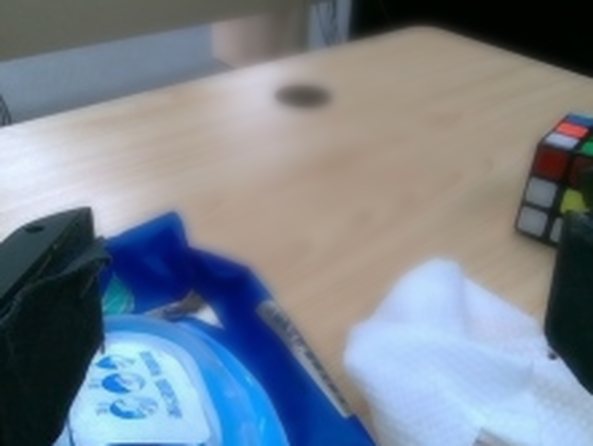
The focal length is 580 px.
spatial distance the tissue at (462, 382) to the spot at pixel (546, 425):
3.3 cm.
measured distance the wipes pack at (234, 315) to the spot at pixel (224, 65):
229.2 cm.
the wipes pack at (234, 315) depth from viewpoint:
24.4 cm.
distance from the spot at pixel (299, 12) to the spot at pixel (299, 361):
190.3 cm.
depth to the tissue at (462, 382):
23.1 cm.
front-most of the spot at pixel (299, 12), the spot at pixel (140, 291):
The spot at pixel (140, 291).
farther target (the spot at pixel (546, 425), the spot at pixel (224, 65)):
The spot at pixel (224, 65).
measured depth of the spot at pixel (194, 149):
41.7 cm.
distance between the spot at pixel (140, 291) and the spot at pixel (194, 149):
17.8 cm.
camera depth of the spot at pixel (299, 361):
20.8 cm.
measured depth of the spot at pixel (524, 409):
22.7 cm.
